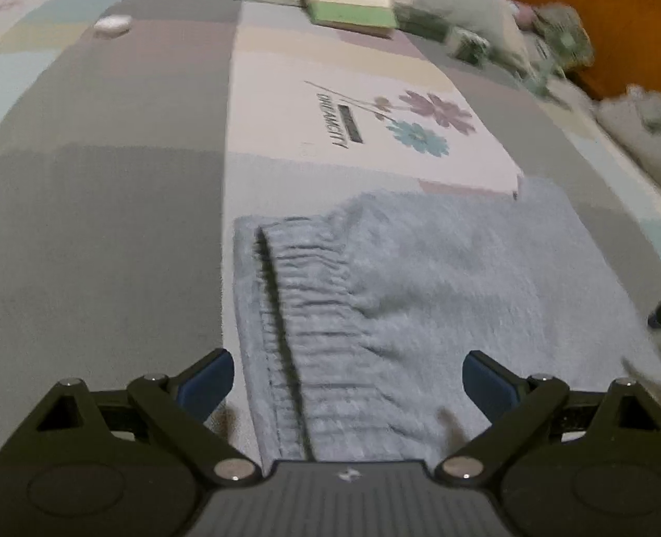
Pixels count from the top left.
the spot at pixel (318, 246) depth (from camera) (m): 0.19
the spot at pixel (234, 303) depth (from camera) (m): 0.21
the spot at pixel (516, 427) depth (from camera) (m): 0.07
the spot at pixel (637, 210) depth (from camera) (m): 0.49
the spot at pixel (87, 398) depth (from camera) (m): 0.08
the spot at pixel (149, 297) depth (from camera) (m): 0.20
